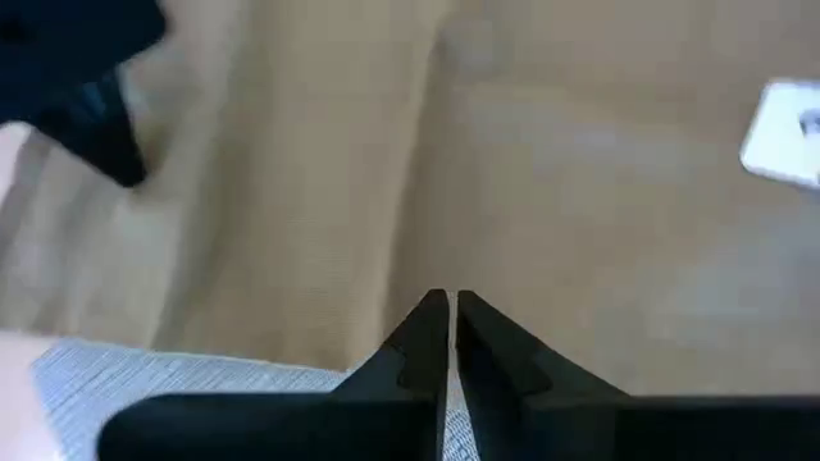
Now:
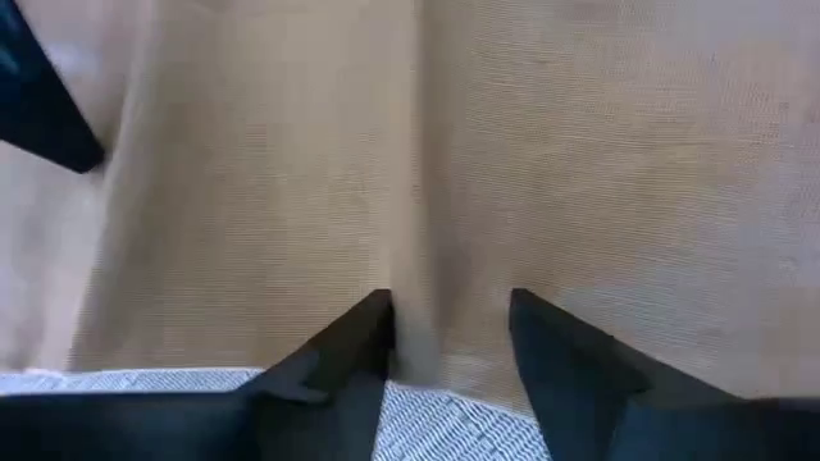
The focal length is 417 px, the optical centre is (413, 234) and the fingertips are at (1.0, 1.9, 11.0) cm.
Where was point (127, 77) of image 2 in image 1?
[181, 120]
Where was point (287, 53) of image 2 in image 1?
[315, 127]
